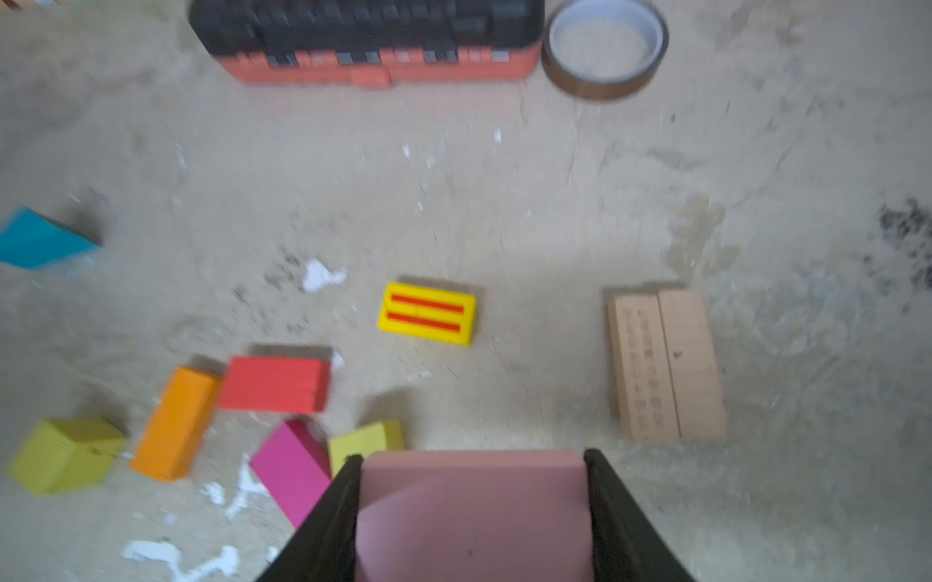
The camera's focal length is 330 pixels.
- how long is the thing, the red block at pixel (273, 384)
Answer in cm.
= 6.4
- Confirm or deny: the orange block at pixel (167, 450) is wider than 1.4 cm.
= yes
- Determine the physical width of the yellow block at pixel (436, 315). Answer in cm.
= 2.8
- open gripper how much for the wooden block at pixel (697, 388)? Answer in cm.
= 2.5
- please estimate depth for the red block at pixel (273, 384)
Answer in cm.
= 19.7
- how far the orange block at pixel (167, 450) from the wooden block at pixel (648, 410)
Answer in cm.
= 27.4
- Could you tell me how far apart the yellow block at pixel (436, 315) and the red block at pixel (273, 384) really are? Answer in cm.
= 10.6
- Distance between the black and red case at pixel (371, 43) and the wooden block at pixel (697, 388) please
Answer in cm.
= 29.5
